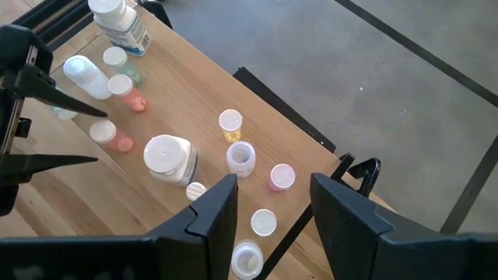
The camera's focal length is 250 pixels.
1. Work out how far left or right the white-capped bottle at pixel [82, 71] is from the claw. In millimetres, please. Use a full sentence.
To line the gripper up with the white-capped bottle at pixel [82, 71], it needs to move 219 millimetres left.
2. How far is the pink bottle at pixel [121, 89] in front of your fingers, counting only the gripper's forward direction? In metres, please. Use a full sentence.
To be level with the pink bottle at pixel [121, 89], the gripper must still advance 0.203 metres.
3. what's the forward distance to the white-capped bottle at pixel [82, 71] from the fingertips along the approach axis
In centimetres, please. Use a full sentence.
The fingertips would draw even with the white-capped bottle at pixel [82, 71] after a forward move of 21.5 centimetres.
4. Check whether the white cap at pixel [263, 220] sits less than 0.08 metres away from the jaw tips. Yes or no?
No.
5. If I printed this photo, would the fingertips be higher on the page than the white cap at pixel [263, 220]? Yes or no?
Yes.
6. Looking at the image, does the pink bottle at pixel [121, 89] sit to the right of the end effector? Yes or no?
No.
